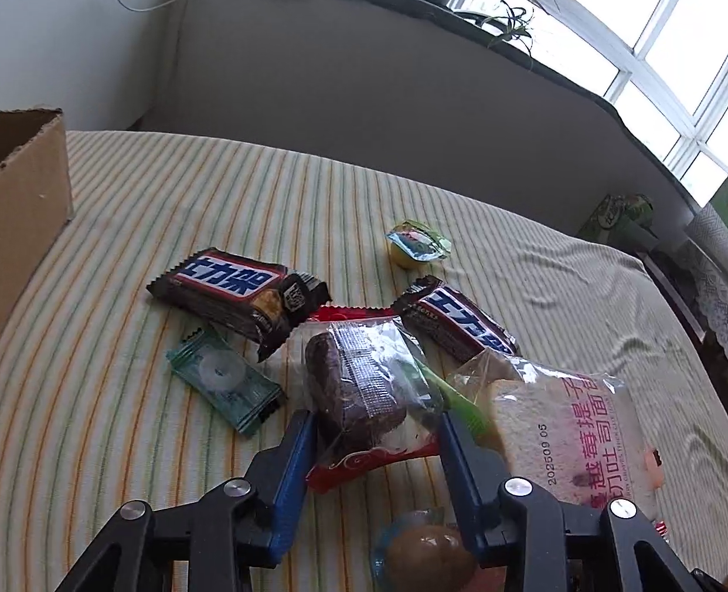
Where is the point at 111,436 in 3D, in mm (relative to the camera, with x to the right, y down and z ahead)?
(-86, 45, 94)

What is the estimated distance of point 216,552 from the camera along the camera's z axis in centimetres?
5.1

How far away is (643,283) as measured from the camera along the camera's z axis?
0.373m

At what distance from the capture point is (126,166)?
0.634ft

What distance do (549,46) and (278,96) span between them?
1.279m

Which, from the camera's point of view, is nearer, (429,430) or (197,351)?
(429,430)

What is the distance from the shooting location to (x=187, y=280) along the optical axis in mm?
130

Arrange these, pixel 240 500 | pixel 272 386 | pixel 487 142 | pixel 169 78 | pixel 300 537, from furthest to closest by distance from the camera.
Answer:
pixel 487 142
pixel 169 78
pixel 272 386
pixel 300 537
pixel 240 500

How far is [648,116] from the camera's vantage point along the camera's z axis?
4.181ft

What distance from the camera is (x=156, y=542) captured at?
5.5 centimetres

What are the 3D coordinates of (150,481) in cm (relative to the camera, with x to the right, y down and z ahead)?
(-6.9, 5.7, 9.0)

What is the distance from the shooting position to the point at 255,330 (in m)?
0.117

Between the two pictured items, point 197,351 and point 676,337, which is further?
point 676,337

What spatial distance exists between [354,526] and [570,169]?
34.90 inches

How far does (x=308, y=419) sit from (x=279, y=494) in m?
0.032

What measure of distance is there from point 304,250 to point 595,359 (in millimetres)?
213

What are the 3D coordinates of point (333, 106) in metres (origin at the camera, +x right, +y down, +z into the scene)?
(-0.058, -0.350, 0.601)

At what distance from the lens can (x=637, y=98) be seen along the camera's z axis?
121.3cm

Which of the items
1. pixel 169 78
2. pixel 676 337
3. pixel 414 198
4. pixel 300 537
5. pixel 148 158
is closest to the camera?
pixel 300 537

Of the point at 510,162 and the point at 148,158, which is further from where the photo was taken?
the point at 510,162

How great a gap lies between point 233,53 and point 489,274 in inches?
23.08

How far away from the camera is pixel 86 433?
0.294 feet
